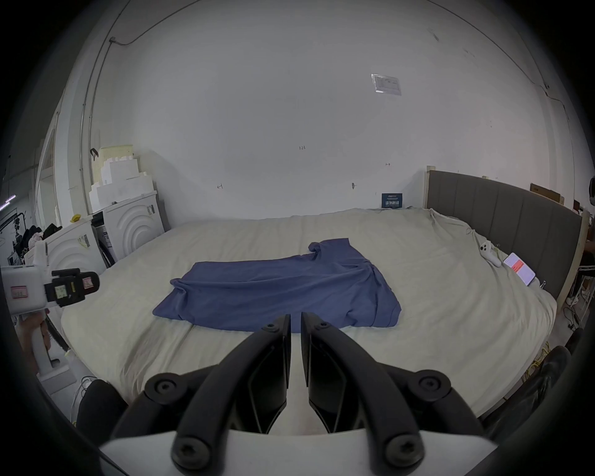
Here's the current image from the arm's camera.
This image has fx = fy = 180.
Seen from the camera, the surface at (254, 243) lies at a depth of 79.2 cm.
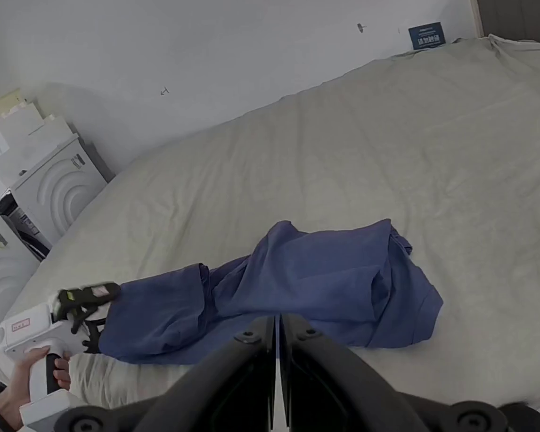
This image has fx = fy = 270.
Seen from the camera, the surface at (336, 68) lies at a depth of 106.7 cm.
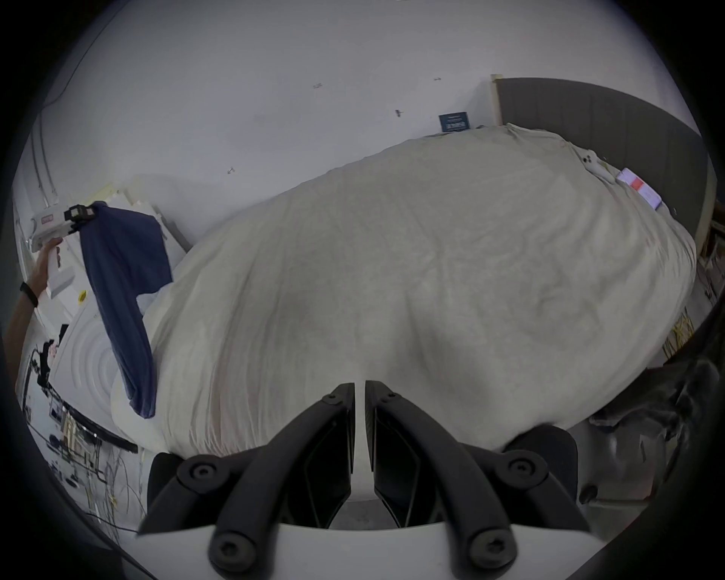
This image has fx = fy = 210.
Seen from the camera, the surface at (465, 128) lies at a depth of 90.6 cm.
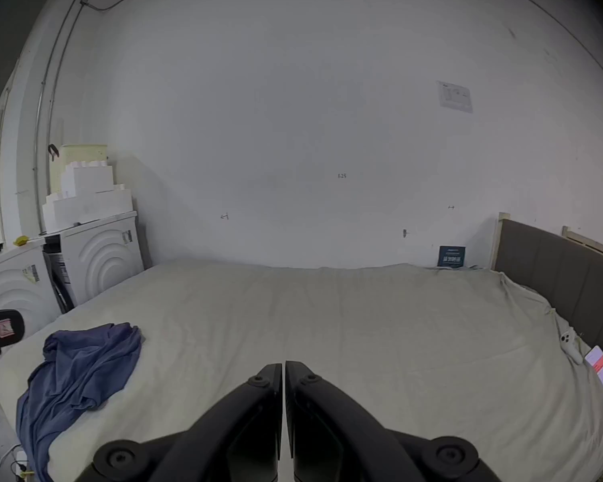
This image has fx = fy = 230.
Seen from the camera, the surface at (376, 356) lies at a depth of 49.0 cm.
